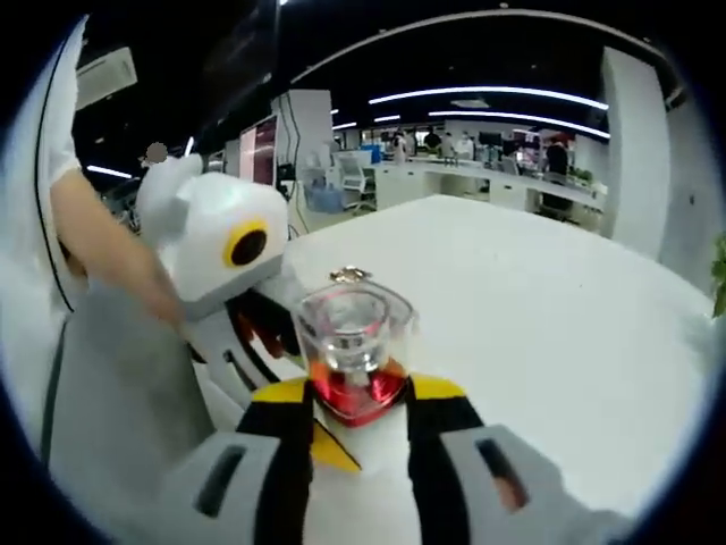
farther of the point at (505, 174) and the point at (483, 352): the point at (505, 174)
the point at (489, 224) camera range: 69.1 centimetres
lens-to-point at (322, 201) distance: 364.5 centimetres
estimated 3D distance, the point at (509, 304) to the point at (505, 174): 302.0 centimetres
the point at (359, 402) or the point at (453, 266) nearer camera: the point at (359, 402)
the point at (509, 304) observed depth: 33.1 centimetres
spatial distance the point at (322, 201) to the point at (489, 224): 327.1 centimetres
